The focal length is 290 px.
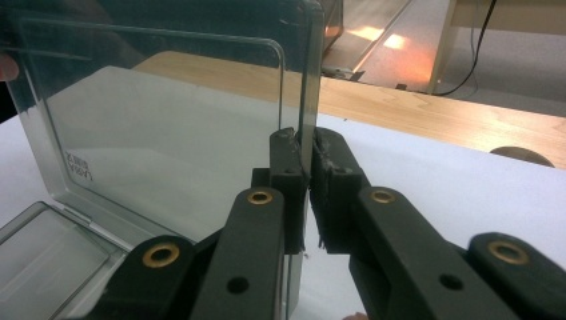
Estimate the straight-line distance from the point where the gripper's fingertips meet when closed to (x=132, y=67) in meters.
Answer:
0.109

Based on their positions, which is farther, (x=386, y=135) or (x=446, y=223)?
(x=386, y=135)

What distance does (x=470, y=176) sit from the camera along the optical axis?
222 mm

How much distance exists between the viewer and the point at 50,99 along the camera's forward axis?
0.609ft

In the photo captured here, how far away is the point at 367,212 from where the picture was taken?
6.8 cm

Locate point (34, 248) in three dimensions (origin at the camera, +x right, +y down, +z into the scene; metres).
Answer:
(-0.156, 0.056, 0.181)

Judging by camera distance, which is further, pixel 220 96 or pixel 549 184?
pixel 549 184

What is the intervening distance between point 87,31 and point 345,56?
71.34 inches

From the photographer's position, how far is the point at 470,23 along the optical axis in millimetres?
1135

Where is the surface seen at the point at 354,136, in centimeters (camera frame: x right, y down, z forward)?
(6.7, -2.2, 27.0)

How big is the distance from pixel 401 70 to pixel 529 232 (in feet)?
5.262

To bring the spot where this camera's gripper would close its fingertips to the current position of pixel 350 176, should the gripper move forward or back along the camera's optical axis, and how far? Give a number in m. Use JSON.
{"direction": "back", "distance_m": 0.035}

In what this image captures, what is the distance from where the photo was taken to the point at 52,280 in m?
0.176

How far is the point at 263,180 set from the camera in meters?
0.087

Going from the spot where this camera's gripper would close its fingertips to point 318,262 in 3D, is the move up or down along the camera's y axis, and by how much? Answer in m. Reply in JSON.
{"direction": "down", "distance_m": 0.061}

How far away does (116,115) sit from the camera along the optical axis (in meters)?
0.171

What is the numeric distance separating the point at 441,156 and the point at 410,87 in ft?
4.589

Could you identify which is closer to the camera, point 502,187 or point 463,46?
point 502,187

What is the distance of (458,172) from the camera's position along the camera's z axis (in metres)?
0.227

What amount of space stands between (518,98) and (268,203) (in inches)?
64.96

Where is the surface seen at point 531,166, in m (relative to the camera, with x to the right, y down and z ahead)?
(0.192, 0.005, 0.222)

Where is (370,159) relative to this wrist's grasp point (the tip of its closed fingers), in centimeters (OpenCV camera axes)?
(6.6, -0.7, 13.6)

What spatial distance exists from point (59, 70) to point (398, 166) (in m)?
0.246

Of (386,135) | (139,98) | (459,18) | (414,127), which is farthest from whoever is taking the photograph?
(459,18)

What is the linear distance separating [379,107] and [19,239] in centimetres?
33.7

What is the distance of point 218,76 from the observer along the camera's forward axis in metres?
0.124

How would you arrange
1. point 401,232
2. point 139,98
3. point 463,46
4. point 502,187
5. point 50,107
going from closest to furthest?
point 401,232 → point 139,98 → point 50,107 → point 502,187 → point 463,46
